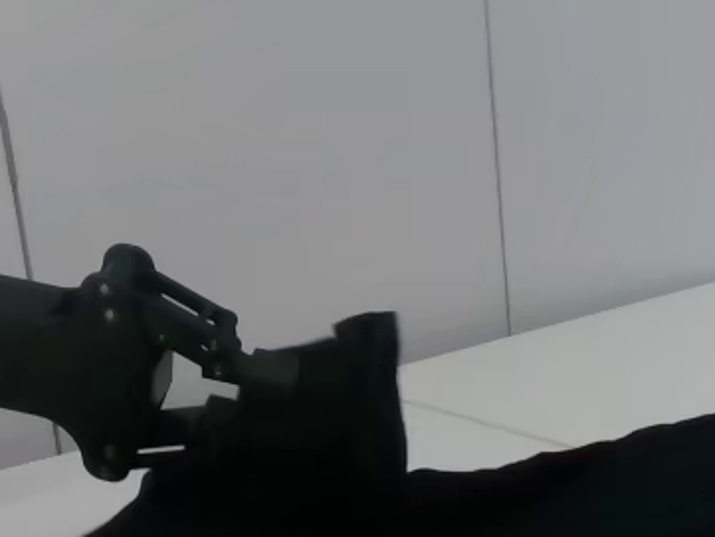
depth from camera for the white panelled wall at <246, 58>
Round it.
approx. 35 in

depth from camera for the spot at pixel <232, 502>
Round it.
approx. 21 in

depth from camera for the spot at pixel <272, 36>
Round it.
approx. 35 in

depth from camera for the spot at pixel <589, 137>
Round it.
approx. 41 in

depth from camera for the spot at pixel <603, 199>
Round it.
approx. 42 in

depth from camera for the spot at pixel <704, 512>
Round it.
approx. 23 in

